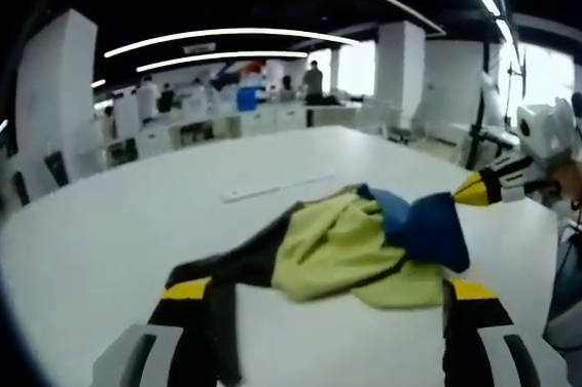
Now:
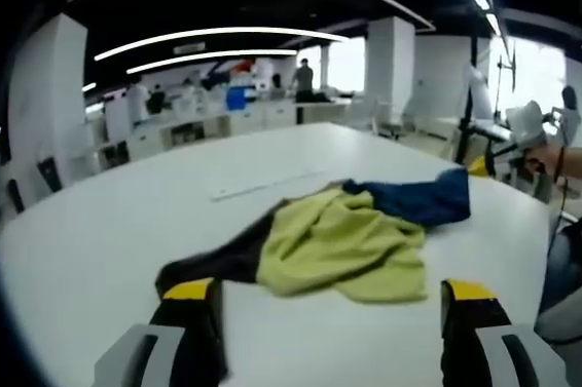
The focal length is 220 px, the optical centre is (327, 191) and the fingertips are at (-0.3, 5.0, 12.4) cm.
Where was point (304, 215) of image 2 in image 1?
[320, 218]
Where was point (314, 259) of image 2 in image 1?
[330, 263]
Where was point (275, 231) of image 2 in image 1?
[290, 234]
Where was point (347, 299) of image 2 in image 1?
[363, 305]
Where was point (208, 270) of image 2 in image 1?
[222, 272]
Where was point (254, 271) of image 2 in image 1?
[269, 275]
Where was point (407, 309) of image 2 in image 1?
[423, 315]
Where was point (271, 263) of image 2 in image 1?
[287, 267]
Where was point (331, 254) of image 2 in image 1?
[348, 258]
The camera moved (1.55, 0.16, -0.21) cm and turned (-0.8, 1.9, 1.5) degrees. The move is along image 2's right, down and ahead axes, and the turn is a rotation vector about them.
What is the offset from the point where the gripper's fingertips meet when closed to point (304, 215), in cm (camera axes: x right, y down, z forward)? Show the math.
Match in image 1: (320, 218)
Lens distortion: small
With the camera's turn undone = (320, 218) rotated by (0.8, -1.9, -1.5) degrees = (313, 215)
Parallax in x = 313 - 304 = 9 px, too small to triangulate
Estimated depth ~ 36.0 cm
Right of the camera = (x - centre x) * depth / focal length = (304 - 327) * 36.0 / 220 = -3.8 cm
Down from the camera = (y - centre y) * depth / focal length = (215 - 191) * 36.0 / 220 = 3.9 cm
Offset = (right, down, depth) - fingertips = (-3.8, 3.9, 36.0) - (-0.3, 5.0, 12.4) = (-3.5, -1.1, 23.6) cm
Between the fingers? no
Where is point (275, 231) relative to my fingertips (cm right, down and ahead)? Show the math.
Match in image 1: (290, 234)
Lens distortion: small
With the camera's turn undone = (290, 234) rotated by (0.8, -1.9, -1.5) degrees = (284, 232)
Parallax in x = 284 - 275 = 9 px, too small to triangulate
Estimated depth ~ 33.2 cm
Right of the camera ~ -8.2 cm
Down from the camera ~ 6.3 cm
Offset = (right, down, depth) - fingertips = (-8.2, 6.3, 33.2) - (-0.3, 5.0, 12.4) = (-7.9, 1.3, 20.8) cm
Between the fingers? no
